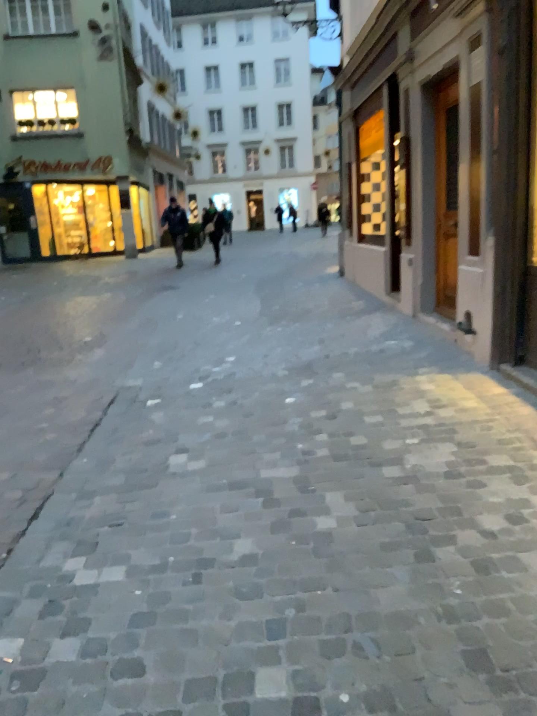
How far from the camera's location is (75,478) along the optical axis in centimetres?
308

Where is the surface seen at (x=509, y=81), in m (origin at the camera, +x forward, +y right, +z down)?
(3.92, 1.58, -1.76)

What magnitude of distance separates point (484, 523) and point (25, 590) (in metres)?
1.75

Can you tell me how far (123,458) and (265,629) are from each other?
1.64m

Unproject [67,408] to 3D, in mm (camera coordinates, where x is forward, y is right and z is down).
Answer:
(4109, -1374, 400)

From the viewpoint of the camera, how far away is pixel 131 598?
81.7 inches

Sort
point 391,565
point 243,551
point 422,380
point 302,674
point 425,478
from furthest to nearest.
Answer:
point 422,380 → point 425,478 → point 243,551 → point 391,565 → point 302,674

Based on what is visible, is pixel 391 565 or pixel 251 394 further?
pixel 251 394

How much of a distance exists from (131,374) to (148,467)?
1791mm

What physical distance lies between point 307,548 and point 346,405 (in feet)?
5.27

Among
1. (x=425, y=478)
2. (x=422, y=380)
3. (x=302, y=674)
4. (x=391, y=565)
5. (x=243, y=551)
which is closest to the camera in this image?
(x=302, y=674)

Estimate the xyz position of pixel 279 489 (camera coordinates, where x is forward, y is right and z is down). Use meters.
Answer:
(2.77, 0.06, 0.64)

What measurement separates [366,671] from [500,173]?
351cm

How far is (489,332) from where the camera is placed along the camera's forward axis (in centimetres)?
438

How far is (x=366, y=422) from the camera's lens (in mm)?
3494

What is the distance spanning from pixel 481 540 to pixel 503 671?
2.09ft

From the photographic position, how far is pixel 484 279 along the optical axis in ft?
14.3

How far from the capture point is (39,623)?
1983 mm

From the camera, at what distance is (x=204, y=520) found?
2557 millimetres

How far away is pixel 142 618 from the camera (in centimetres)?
197

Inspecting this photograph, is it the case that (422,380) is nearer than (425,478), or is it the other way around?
(425,478)

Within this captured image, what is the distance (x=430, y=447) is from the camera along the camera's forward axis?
10.1ft
